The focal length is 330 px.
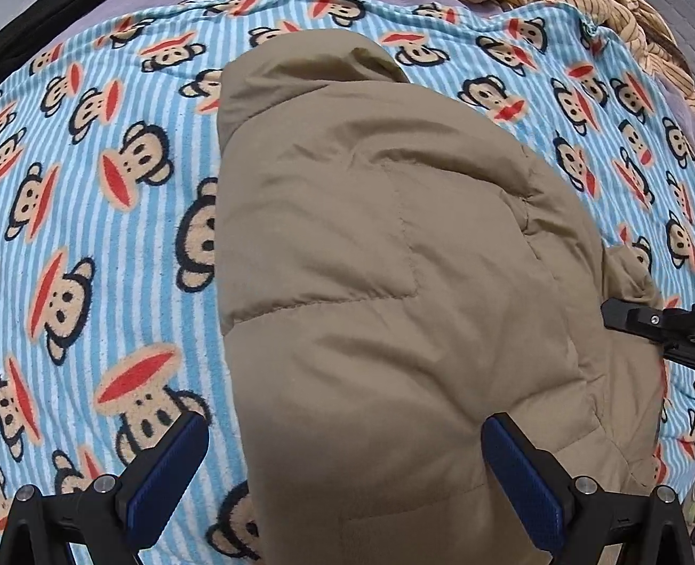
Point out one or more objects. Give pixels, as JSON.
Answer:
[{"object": "black garment", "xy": [36, 13]}, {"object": "blue striped blanket", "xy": [47, 222]}, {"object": "bed", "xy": [74, 24]}]

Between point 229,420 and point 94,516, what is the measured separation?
5.79 inches

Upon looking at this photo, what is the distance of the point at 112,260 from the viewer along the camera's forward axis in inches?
7.79

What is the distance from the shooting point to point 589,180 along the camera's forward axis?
0.951 feet

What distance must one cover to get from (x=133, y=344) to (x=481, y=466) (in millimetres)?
213

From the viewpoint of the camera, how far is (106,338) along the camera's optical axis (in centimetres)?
18.2

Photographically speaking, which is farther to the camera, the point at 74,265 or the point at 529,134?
the point at 529,134

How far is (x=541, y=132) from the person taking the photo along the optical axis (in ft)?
0.957

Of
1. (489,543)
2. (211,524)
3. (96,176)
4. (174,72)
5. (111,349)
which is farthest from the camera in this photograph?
(174,72)

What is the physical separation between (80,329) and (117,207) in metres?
0.098

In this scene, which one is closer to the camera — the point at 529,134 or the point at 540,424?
the point at 540,424

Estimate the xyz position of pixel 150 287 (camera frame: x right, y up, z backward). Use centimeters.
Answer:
(-13.5, 0.0, -19.8)

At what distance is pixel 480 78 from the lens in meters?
0.313

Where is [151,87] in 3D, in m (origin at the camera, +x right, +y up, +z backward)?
(-0.192, 0.202, -0.244)

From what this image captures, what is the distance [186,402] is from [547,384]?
0.659 feet

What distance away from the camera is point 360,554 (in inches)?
3.30

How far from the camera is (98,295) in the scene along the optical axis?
0.190 metres

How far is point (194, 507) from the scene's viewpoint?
0.158 meters
